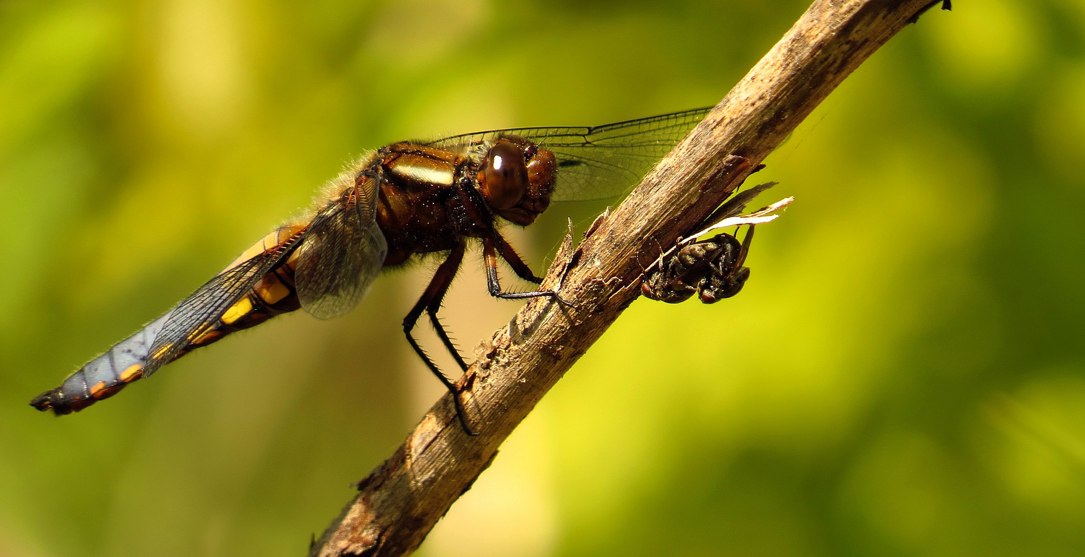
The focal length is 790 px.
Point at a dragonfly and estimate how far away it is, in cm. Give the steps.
Location: (394, 232)
Edges: (36, 400), (708, 108)
Apparent size = sqrt((708 - 36)**2 + (400 - 108)**2) = 733 px
Physical size ~ 5.6 cm
Depth = focal length * physical size / apparent size = 790 * 5.6 / 733 = 6.0 cm
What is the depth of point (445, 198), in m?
0.060
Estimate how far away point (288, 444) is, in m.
0.091
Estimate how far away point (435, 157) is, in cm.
6.1
